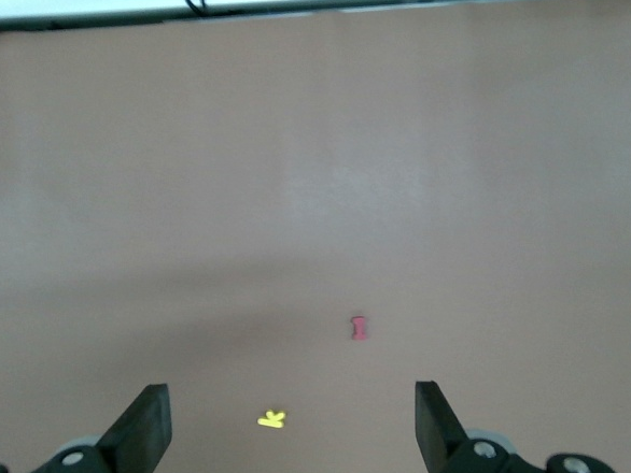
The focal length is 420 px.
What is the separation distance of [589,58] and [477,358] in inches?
18.28

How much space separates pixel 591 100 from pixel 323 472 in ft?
2.17

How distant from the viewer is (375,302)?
589 millimetres

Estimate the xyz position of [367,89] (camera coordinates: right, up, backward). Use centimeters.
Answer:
(7.3, 20.5, -58.1)

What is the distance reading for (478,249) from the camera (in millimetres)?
593

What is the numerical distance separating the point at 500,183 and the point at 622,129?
20.1 cm

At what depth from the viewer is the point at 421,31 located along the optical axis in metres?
0.58

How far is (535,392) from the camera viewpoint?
1.974ft

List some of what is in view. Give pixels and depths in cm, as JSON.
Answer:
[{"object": "small yellow letter", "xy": [271, 418], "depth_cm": 58.1}, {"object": "small dark red letter", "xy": [360, 327], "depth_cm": 58.5}]

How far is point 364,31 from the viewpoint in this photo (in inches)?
22.78

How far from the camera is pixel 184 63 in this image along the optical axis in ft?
1.87

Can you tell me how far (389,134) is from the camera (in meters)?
0.58

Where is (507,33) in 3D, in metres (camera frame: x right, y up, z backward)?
(0.274, 0.290, -0.587)

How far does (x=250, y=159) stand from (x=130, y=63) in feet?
0.68

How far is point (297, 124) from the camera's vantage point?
578mm
